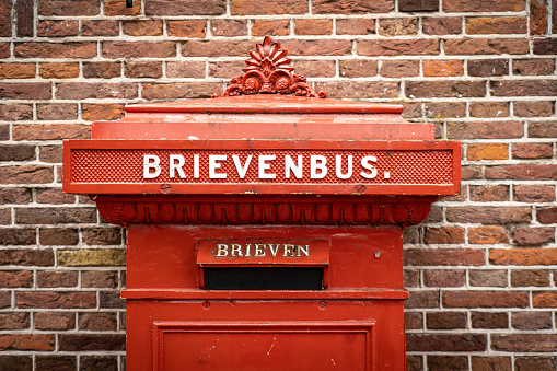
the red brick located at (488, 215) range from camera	1.74 m.
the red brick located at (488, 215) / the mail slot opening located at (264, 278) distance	0.70 m.
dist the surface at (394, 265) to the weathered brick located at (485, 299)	0.50 m.
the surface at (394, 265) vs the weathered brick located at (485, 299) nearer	The surface at (394, 265).
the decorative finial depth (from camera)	1.49 m.
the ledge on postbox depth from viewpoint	1.26 m.
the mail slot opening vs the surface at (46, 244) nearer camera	The mail slot opening.
